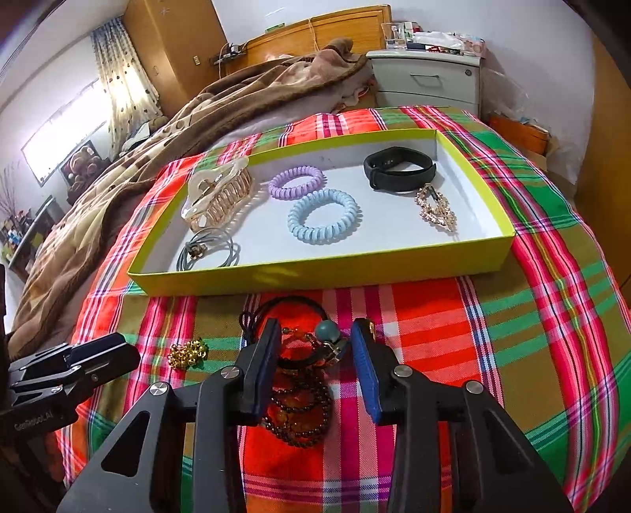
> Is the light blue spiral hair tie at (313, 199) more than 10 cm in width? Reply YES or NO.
NO
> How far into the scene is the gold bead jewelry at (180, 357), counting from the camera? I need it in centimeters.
As far as I can tell, the gold bead jewelry at (180, 357) is 13.9 cm from the camera.
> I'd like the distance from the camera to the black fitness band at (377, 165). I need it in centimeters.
The range from the camera to the black fitness band at (377, 165) is 19.8 cm.
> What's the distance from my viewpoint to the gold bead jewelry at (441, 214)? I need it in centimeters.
The gold bead jewelry at (441, 214) sits 15.5 cm from the camera.
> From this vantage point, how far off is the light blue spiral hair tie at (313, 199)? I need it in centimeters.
Seen from the camera, the light blue spiral hair tie at (313, 199) lies at a depth of 19.4 cm.
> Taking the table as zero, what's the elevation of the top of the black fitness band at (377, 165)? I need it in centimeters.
Measured up from the table, the highest point of the black fitness band at (377, 165) is at 1.9 cm.
